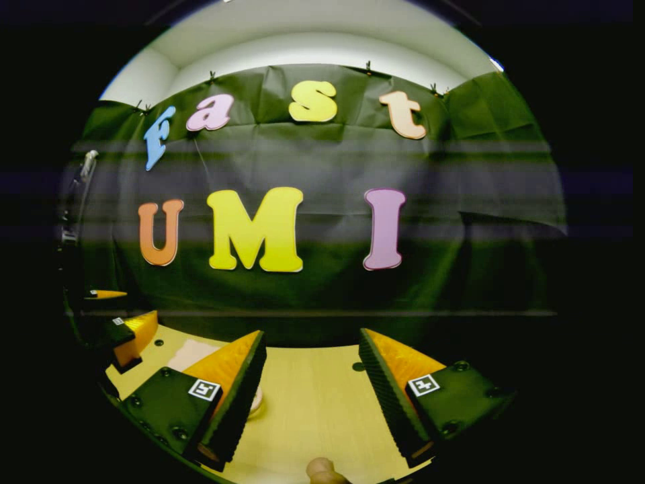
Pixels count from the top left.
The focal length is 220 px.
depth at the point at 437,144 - 78.0 cm
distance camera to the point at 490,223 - 76.8 cm
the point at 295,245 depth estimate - 74.1 cm
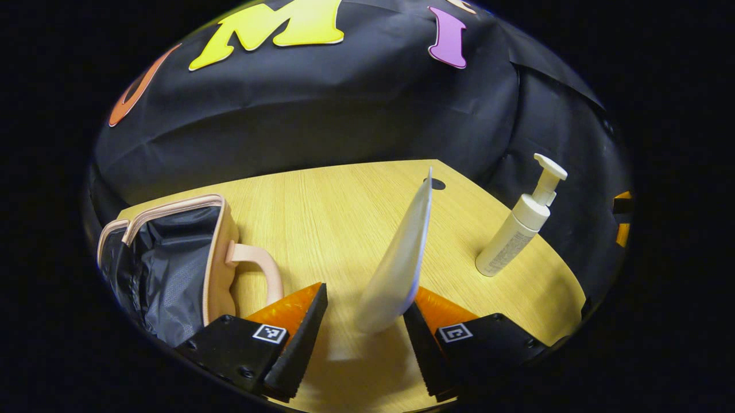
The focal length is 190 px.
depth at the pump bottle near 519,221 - 14.3 cm
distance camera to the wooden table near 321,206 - 30.2 cm
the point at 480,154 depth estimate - 55.0 cm
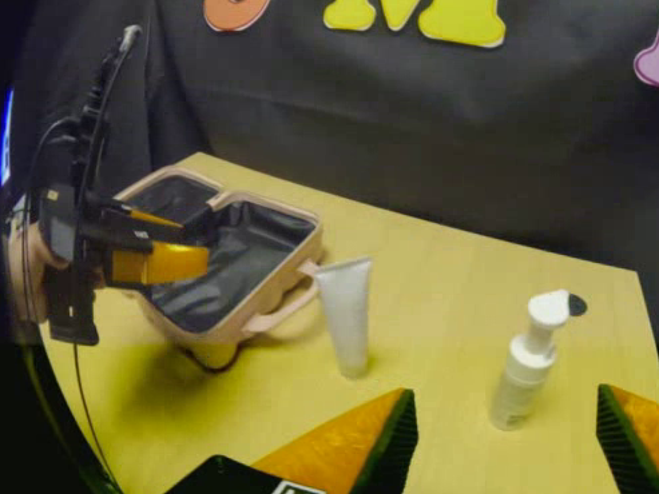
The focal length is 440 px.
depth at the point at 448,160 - 75.3 cm
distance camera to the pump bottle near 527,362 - 34.3 cm
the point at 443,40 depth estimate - 64.4 cm
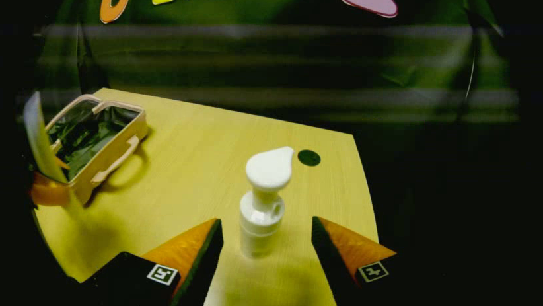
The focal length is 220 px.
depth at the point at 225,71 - 59.2 cm
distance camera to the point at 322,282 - 25.7 cm
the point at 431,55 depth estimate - 43.7 cm
